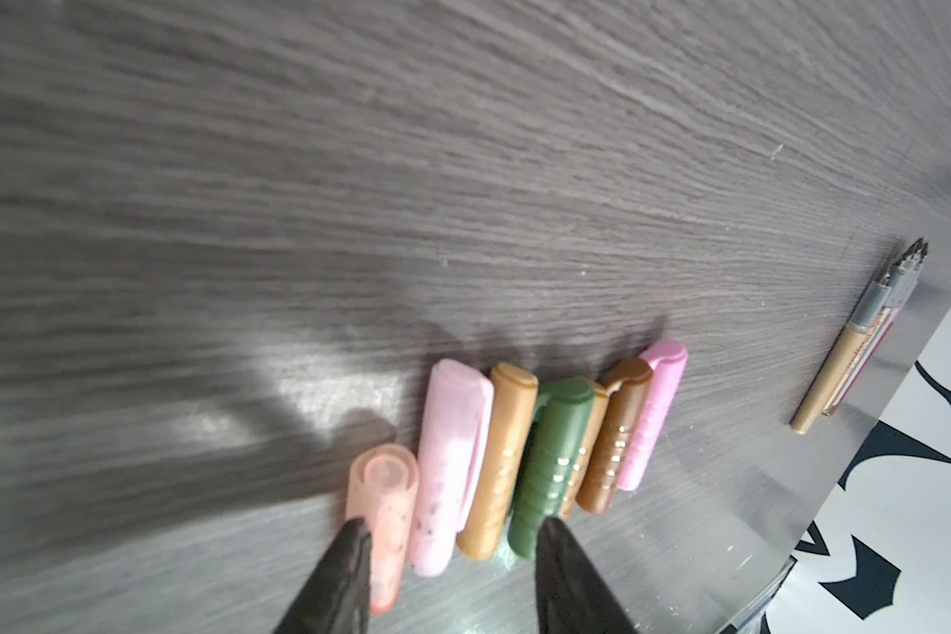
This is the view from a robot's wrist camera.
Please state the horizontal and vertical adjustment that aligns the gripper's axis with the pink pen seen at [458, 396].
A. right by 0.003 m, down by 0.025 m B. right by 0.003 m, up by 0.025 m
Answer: B.
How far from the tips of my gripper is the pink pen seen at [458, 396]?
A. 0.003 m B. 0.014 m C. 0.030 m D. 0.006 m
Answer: C.
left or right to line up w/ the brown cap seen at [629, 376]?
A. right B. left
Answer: A.
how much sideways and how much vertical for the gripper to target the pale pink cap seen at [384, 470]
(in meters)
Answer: Left by 0.014 m, up by 0.009 m
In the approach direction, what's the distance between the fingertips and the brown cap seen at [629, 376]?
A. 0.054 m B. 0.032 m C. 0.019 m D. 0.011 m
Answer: A.
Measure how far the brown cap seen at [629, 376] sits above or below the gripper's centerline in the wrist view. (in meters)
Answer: Up by 0.002 m
